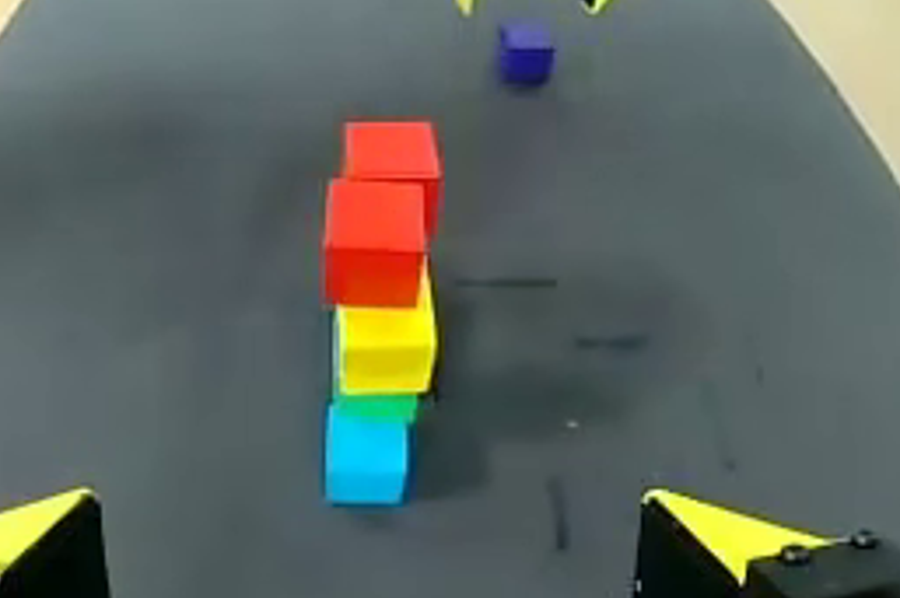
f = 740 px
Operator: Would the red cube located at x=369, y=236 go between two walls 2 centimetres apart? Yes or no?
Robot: no
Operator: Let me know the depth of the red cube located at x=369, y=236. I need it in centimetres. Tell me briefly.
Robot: The z-distance from the camera to the red cube located at x=369, y=236 is 22.5 centimetres.
